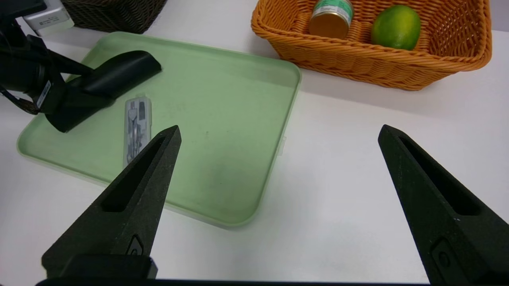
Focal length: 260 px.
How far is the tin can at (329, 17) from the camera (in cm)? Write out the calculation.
Physical span ≈ 6.0 cm
Edges: (311, 15), (351, 20)
Span in the image = √((351 - 311)² + (20 - 15)²) = 40 px
Distance from the camera = focal length × physical span / span in the image = 260 × 6.0 / 40 = 39.0 cm
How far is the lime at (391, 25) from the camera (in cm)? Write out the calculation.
Physical span ≈ 6.2 cm
Edges: (374, 22), (419, 30)
Span in the image = √((419 - 374)² + (30 - 22)²) = 46 px
Distance from the camera = focal length × physical span / span in the image = 260 × 6.2 / 46 = 35.0 cm
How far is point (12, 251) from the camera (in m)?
0.310
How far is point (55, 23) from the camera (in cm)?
29.6
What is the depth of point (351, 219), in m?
0.306
